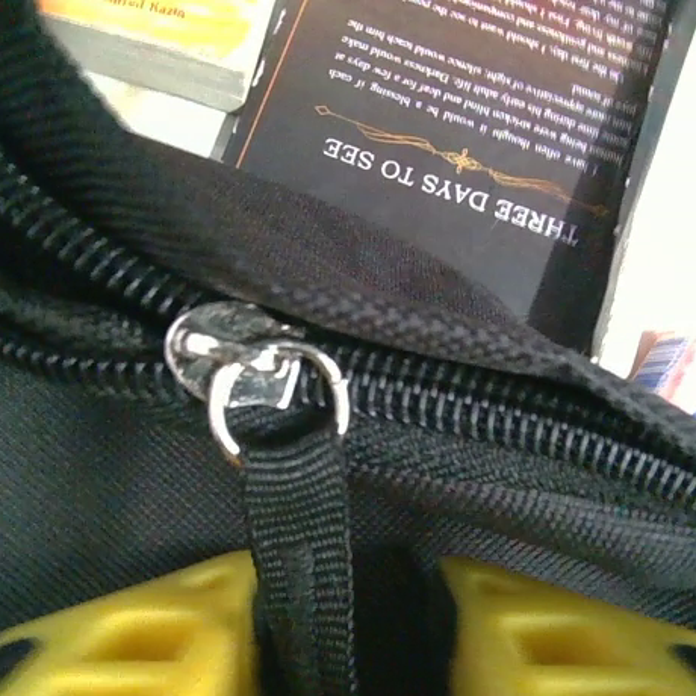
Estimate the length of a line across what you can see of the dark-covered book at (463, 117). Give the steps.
Physical size ≈ 12.1 cm
Edges: (275, 57), (628, 171)
Size in the image = √((628 − 275)² + (171 − 57)²) = 371 px
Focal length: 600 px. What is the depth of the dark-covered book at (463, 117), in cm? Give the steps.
Distance = focal length × physical size / size in the image = 600 × 12.1 / 371 = 19.6 cm
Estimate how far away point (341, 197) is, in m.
0.187
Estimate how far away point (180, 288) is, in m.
0.058
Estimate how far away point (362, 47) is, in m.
0.194
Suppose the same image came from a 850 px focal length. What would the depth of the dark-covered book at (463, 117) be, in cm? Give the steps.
Distance = focal length × physical size / size in the image = 850 × 12.1 / 371 = 27.7 cm
